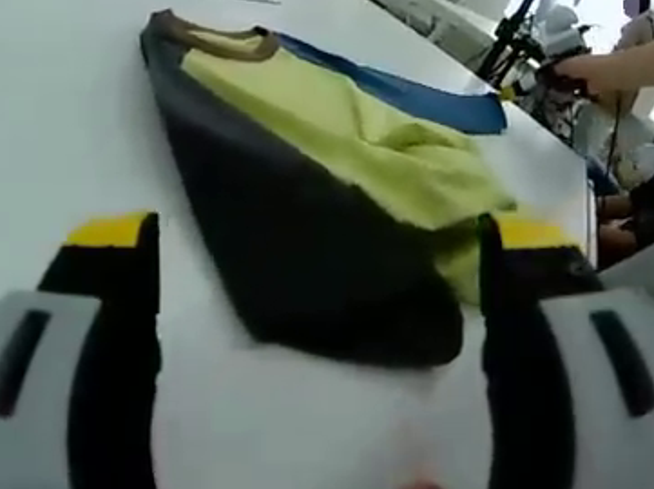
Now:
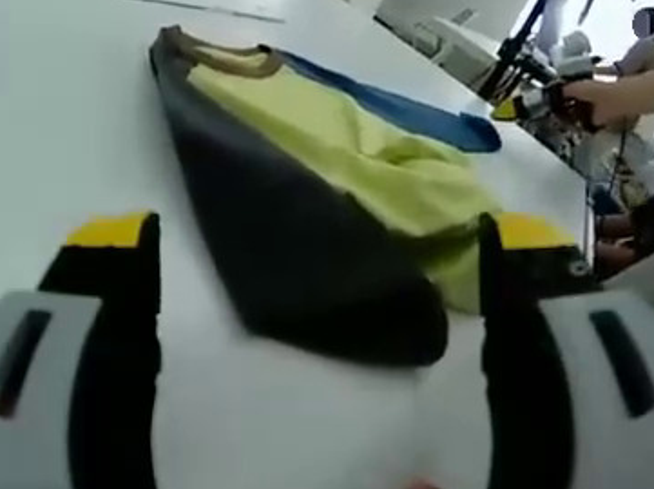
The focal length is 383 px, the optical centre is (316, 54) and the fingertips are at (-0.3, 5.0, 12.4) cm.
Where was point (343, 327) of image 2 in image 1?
[351, 329]
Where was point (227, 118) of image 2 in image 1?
[222, 107]
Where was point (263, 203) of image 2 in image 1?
[263, 200]
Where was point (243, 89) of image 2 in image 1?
[239, 75]
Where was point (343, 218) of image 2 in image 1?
[349, 212]
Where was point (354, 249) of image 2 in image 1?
[361, 244]
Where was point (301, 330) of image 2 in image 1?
[304, 333]
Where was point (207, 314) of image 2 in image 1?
[208, 316]
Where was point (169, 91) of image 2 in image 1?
[161, 79]
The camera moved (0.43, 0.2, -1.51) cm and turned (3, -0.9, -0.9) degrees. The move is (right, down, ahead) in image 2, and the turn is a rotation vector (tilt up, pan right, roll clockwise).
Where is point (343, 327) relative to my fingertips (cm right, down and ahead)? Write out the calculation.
Same point in image 1: (351, 329)
Lens distortion: noticeable, but triangulation still works here
With the camera's turn undone = (351, 329) rotated by (-3, 0.9, 0.9) degrees = (354, 362)
Disparity in y = 362 - 327 = 35 px
Pixels from centre = 362 - 54 = 308 px
Depth = (focal length × move down - pixels from centre × move ahead) / disparity = (383 × 0.2 - 308 × (-1.51)) / 35 = (76.6 - (-465.08)) / 35 = 541.68 / 35 = 15.5 cm
Right of the camera ≈ 1.4 cm
Down from the camera ≈ 13.6 cm
From the fingertips = (right, down, depth) - fingertips = (1.4, 13.6, 15.5) - (-0.3, 5.0, 12.4) = (1.7, 8.6, 3.1) cm
Between the fingers? no
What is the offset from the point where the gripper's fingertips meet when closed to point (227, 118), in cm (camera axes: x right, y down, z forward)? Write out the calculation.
Same point in image 1: (222, 107)
Lens distortion: small
With the camera's turn undone = (222, 107) rotated by (-3, 0.9, 0.9) degrees = (227, 126)
Disparity in y = 126 - 118 = 8 px, too small to triangulate
Estimated depth ≈ 26.0 cm
Right of the camera ≈ -6.2 cm
Down from the camera ≈ 4.5 cm
From the fingertips = (right, down, depth) - fingertips = (-6.2, 4.5, 26.0) - (-0.3, 5.0, 12.4) = (-5.9, -0.5, 13.6) cm
Between the fingers? no
